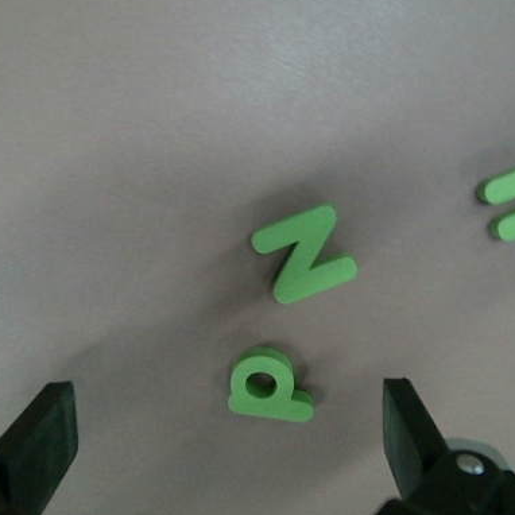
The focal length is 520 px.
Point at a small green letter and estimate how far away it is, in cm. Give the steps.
Location: (278, 401)
Opposite edges: (269, 417), (278, 351)
Size in the image = sqrt((278 - 269)^2 + (417 - 351)^2) = 67 px
True size: about 2.5 cm
Distance = focal length * true size / size in the image = 520 * 2.5 / 67 = 19.4 cm
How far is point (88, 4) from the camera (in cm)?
18.2
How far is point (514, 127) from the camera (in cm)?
18.7
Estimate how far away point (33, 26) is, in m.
0.18
